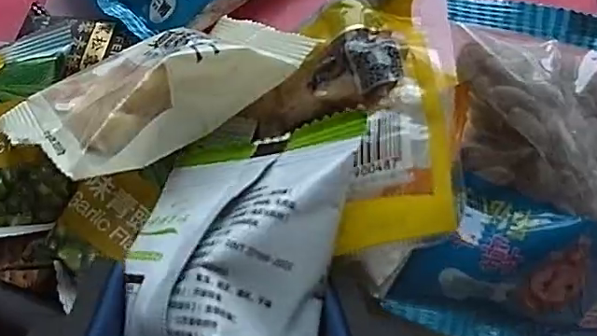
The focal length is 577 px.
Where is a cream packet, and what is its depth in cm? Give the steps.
Position in the image: (156, 96)
Edge pixels: (44, 151), (290, 34)
Apparent size = √((290 - 44)² + (151 - 34)²) = 272 px
Actual size ≈ 7.1 cm
Distance from the camera = focal length × actual size / apparent size = 577 × 7.1 / 272 = 15.1 cm
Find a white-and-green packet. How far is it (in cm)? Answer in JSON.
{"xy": [231, 280], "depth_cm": 10.0}
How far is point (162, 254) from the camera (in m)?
0.111
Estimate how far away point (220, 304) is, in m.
0.098
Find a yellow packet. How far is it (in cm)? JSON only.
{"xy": [398, 158], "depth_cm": 11.2}
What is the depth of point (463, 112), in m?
0.145
